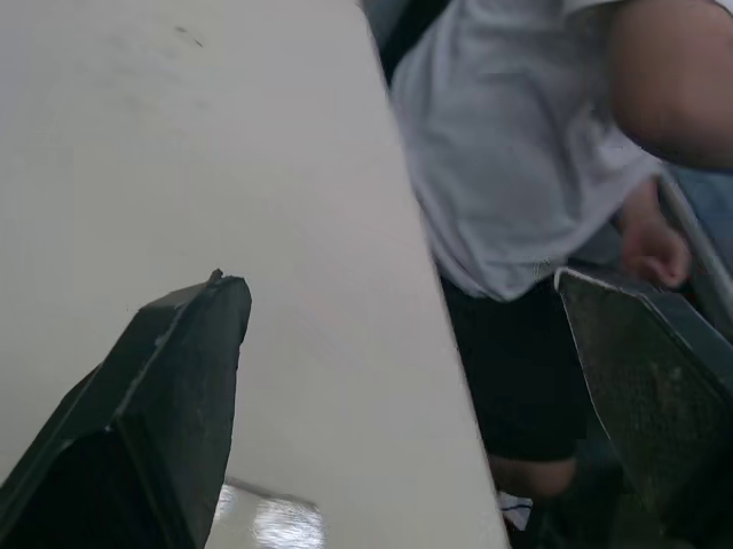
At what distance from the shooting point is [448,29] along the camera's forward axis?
0.548 m

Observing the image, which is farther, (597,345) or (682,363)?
(597,345)

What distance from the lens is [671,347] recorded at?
0.065 metres

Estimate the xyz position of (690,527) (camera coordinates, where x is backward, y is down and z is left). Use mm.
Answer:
(-63, 36, -46)

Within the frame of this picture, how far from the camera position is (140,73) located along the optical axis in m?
0.209

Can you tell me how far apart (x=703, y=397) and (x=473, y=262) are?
55.2cm

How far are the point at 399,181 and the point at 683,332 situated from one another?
21.1 cm

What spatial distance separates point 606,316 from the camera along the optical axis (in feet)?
0.269

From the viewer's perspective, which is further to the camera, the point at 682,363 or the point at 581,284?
the point at 581,284

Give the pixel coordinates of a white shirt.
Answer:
(515, 150)

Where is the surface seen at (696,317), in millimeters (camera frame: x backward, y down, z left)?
(-68, 7, -51)

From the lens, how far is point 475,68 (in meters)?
0.538

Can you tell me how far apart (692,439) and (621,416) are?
0.051 feet

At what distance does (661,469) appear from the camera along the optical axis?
68 mm

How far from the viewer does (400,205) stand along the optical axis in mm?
250

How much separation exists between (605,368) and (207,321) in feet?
0.237

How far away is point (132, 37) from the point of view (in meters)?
0.220
